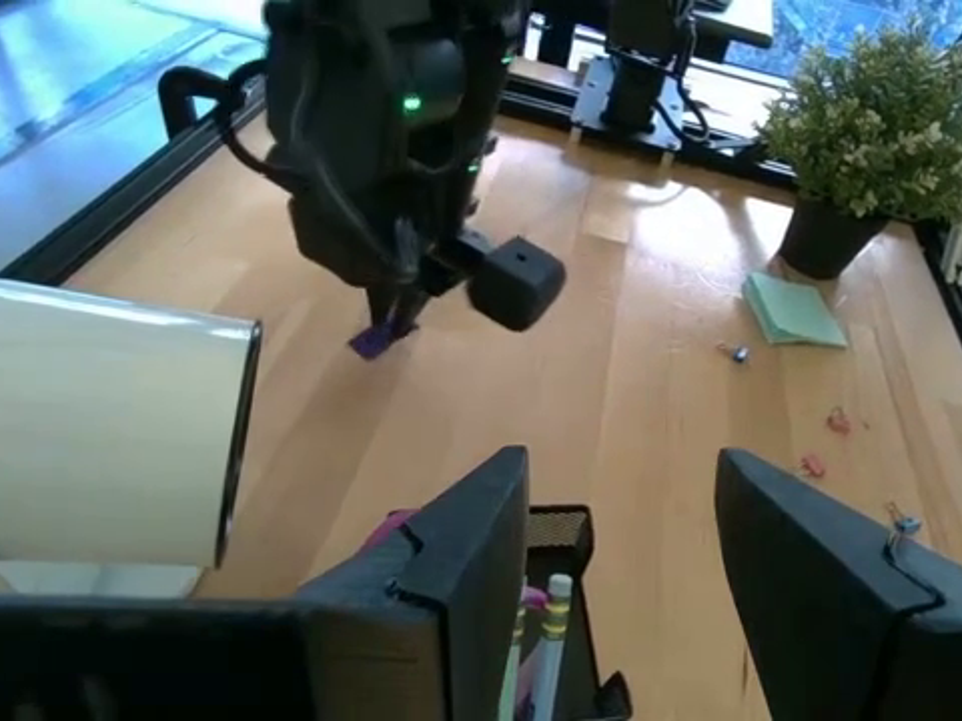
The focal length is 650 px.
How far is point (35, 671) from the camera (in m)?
0.036
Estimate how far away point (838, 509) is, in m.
0.079
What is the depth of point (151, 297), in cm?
44.2
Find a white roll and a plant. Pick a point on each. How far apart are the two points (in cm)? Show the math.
White roll: at (79, 391), depth ≈ 21.9 cm
Plant: at (880, 123), depth ≈ 48.6 cm
Difference in the image plane ≈ 45.1 cm
Depth difference = 48.6 − 21.9 = 26.7 cm
Distance = √(difference in the image plane² + depth difference²) = √(45.1² + 26.7²) = 52.4 cm
